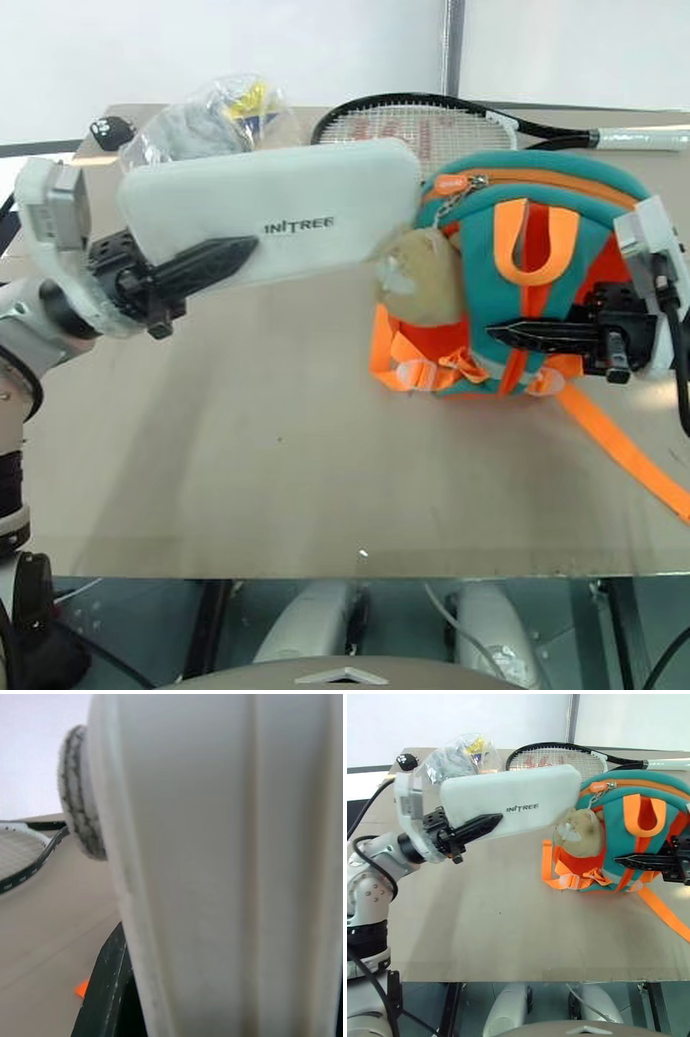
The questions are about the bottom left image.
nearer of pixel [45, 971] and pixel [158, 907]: Pixel [158, 907]
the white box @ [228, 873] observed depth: 5.8 cm
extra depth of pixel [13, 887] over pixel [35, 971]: 12.7 cm
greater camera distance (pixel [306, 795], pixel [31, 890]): Pixel [31, 890]
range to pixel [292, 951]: 6.1 cm
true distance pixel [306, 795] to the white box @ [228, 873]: 2.1 cm
